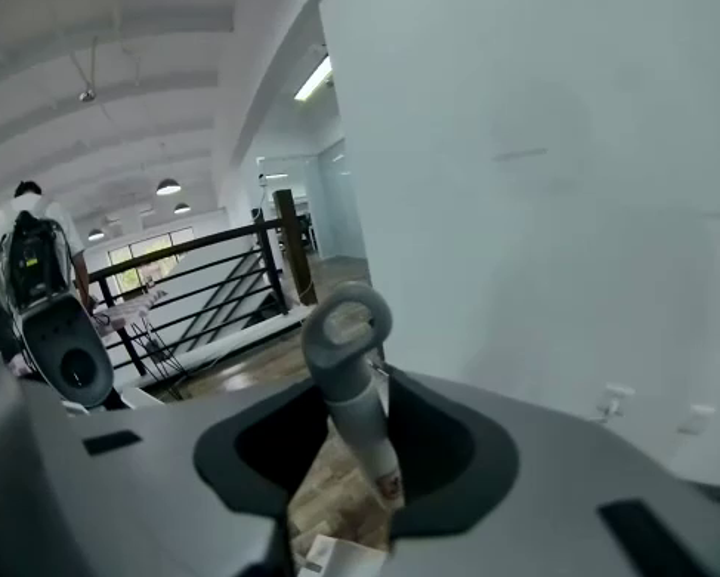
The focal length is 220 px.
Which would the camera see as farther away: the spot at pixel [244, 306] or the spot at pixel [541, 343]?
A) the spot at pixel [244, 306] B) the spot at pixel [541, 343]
A)

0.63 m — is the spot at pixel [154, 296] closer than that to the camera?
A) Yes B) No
B)

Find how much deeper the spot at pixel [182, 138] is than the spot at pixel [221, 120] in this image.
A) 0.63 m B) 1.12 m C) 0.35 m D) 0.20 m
A)

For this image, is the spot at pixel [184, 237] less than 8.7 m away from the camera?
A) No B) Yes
B)

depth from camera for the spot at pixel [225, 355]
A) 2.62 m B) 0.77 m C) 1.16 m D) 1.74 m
D)

